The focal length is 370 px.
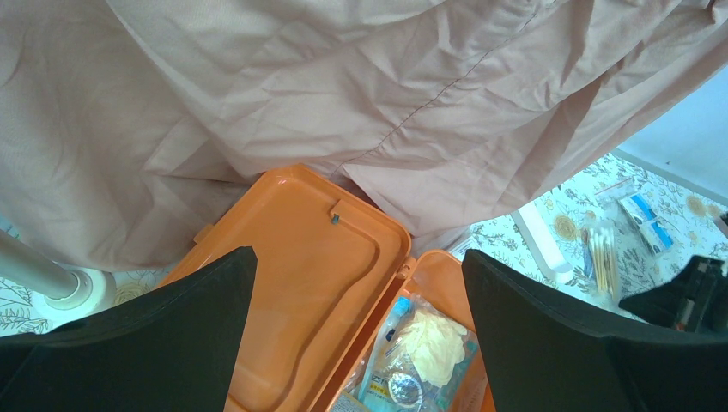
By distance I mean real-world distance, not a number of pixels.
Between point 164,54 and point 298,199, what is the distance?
7.40 inches

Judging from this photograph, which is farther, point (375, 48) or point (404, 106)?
point (404, 106)

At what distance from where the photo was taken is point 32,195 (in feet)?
0.762

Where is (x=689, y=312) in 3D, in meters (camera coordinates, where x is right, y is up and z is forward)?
(0.361, -0.114, 0.407)

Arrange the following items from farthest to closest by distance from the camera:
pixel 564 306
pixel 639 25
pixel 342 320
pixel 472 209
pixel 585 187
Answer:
pixel 585 187 → pixel 472 209 → pixel 342 320 → pixel 639 25 → pixel 564 306

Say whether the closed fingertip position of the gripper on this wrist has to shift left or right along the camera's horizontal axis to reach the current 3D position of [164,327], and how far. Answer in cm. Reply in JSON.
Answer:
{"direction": "left", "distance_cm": 4.2}

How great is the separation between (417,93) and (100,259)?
29.0 cm

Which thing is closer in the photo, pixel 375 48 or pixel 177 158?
pixel 375 48

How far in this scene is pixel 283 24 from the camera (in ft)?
0.637

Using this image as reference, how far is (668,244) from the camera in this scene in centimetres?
56.3

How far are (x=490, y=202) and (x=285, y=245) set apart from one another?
0.714 feet

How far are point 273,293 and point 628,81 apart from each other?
31.3 cm

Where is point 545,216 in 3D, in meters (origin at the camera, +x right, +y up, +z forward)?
(0.262, -0.010, 0.536)

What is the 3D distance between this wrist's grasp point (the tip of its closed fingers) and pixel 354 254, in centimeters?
19.6

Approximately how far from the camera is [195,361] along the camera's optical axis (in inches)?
3.77

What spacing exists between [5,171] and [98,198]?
0.061m

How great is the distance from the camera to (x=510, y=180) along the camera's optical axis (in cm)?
36.6

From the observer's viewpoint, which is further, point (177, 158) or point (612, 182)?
point (612, 182)

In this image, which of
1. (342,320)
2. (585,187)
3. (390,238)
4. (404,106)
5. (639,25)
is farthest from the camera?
(585,187)

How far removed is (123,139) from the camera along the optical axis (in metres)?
0.289

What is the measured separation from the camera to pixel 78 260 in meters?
0.292

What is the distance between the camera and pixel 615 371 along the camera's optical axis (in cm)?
6.1

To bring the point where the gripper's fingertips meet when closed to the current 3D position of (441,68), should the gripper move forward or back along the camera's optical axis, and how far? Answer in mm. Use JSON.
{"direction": "forward", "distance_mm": 69}

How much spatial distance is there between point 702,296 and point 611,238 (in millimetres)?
163

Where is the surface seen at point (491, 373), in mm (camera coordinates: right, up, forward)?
(41, -53, 119)

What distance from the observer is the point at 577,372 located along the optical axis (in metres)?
0.071

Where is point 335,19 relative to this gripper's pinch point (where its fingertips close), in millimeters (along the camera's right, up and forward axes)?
(-13, 112, 30)
